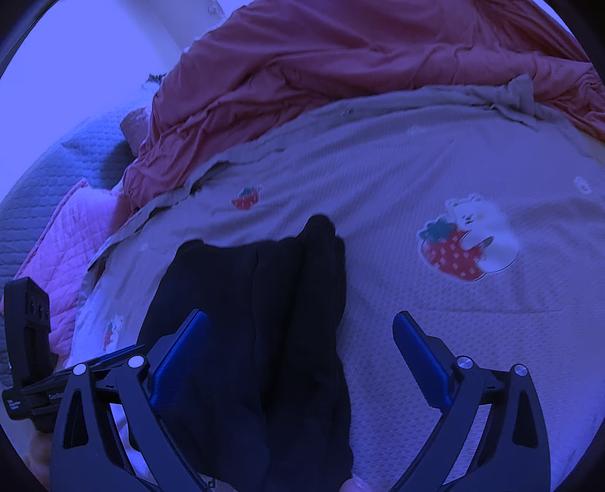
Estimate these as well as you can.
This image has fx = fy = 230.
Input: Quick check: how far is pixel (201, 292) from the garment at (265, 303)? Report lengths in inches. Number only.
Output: 2.9
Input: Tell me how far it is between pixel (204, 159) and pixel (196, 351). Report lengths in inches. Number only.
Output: 19.7
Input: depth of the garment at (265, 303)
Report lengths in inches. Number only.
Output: 6.3
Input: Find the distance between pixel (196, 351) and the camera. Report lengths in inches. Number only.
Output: 3.7
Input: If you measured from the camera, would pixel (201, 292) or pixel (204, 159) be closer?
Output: pixel (201, 292)
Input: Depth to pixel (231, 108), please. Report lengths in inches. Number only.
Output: 16.9
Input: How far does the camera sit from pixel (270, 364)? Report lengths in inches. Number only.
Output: 5.1
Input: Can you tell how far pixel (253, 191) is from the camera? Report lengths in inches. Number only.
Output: 13.8
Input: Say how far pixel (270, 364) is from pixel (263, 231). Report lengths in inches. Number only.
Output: 7.5
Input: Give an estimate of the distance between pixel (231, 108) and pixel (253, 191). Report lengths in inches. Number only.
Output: 9.8
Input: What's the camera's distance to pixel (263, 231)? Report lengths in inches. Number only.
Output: 11.5
